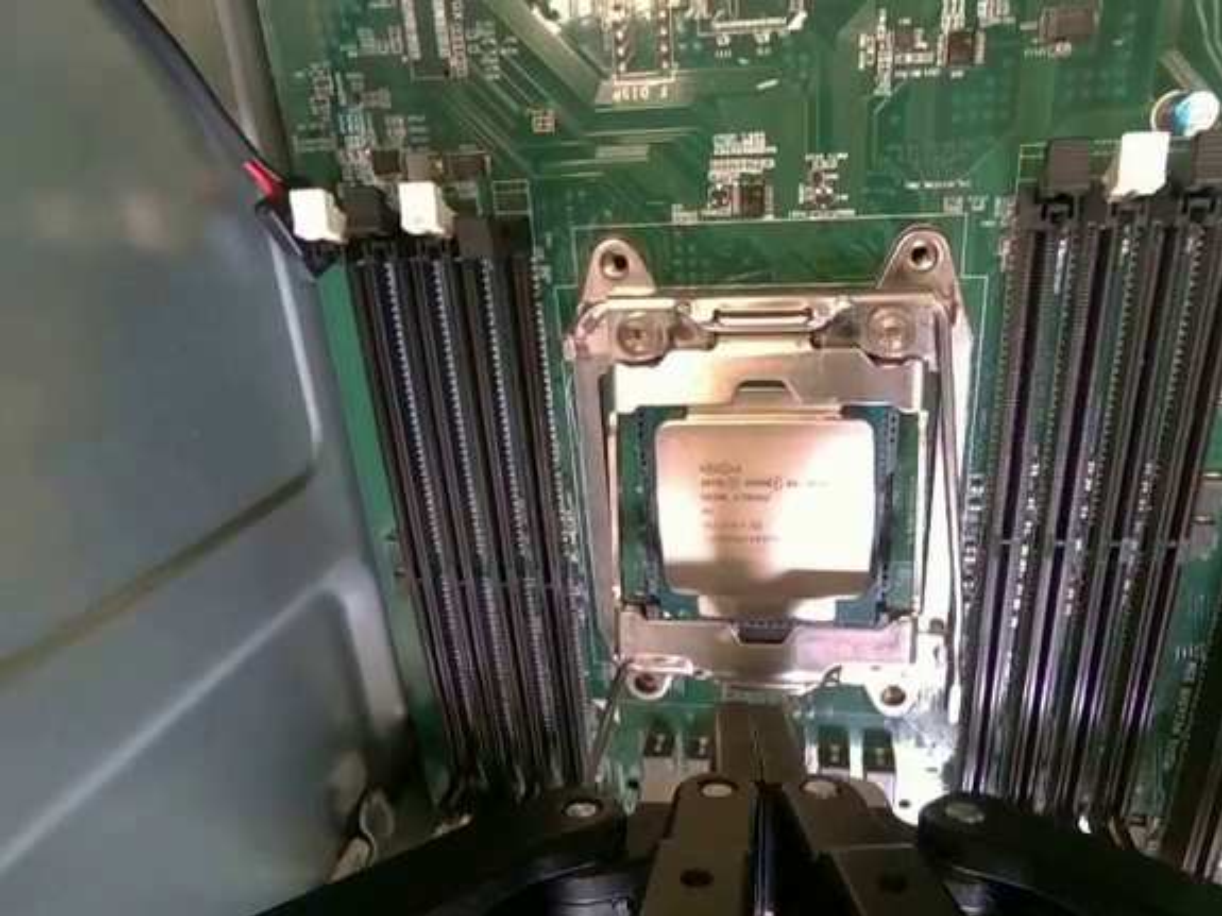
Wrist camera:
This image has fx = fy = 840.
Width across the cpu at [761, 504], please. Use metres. 0.043
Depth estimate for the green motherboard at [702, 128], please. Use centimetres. 14.6
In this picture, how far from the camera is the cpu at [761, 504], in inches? 6.5
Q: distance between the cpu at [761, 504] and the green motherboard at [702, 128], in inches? 2.7
